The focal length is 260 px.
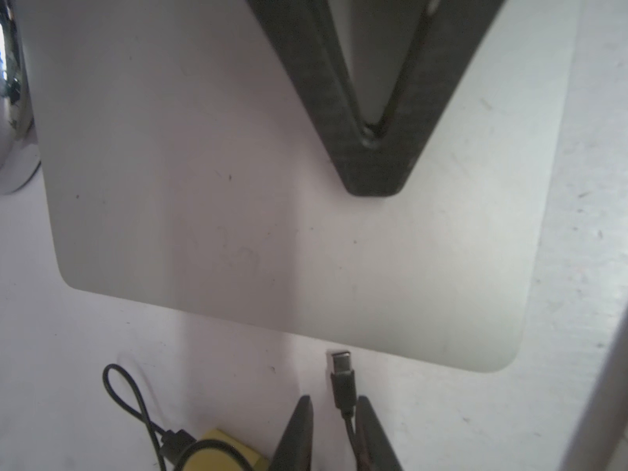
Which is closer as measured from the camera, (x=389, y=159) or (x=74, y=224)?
(x=389, y=159)

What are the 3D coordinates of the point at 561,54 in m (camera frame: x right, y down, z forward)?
(0.061, -0.042, 0.067)

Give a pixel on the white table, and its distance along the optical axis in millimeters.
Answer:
(46,327), 174 millimeters

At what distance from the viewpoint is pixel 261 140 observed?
0.09 m

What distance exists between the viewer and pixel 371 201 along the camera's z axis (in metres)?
0.09

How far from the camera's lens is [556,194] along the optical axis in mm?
72

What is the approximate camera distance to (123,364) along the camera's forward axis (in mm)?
152

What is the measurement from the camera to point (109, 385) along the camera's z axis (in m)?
0.15

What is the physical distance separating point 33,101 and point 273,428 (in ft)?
0.60

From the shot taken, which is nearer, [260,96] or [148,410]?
[260,96]

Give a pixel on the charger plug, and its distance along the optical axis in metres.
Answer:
(343, 378), 0.101 metres

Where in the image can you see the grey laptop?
[249, 203]

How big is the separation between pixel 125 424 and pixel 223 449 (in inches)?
3.66

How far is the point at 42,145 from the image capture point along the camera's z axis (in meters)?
0.13

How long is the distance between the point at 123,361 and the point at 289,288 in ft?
0.40

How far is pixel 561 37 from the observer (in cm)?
6.6

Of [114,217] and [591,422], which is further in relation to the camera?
[114,217]

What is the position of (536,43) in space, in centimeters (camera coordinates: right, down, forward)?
(5.6, -4.5, 6.8)

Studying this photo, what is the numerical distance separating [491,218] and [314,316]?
0.07 metres

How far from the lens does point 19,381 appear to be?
0.20m
